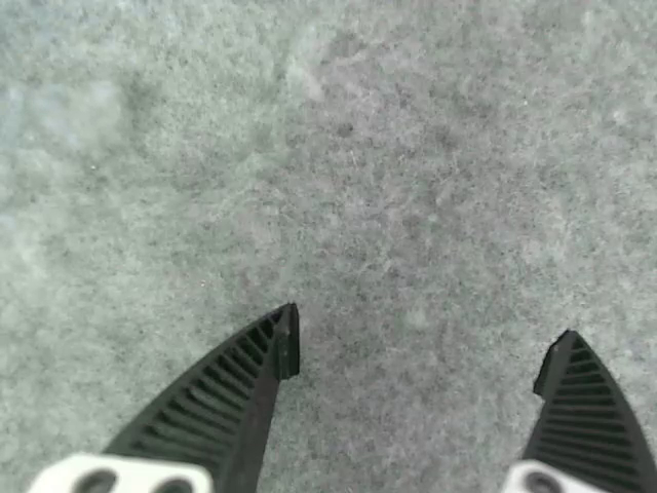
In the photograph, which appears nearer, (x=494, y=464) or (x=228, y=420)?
(x=228, y=420)

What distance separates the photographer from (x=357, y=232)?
137mm

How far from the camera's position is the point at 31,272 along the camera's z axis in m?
0.126

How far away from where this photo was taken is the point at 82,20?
133mm

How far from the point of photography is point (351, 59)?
0.142 m

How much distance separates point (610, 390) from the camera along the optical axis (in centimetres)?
9.5

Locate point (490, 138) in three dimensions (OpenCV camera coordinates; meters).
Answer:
(0.048, -0.034, 0.145)

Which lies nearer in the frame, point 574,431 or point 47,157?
point 574,431

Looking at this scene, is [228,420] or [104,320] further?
[104,320]

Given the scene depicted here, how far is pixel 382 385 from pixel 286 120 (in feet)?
0.272

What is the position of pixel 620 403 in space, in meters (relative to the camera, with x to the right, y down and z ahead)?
(0.056, 0.031, 0.092)

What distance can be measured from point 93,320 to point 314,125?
8.3 cm

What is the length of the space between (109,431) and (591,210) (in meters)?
0.157

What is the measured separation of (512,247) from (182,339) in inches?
4.01

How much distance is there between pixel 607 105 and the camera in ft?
0.496

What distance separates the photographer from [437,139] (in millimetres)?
143

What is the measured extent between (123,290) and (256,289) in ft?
0.118

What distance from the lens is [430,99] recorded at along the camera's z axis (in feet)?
0.472

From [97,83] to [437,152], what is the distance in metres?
0.102

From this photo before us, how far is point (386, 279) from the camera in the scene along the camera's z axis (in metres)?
0.137

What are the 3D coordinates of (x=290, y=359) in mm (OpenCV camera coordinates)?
(-12, 28, 113)
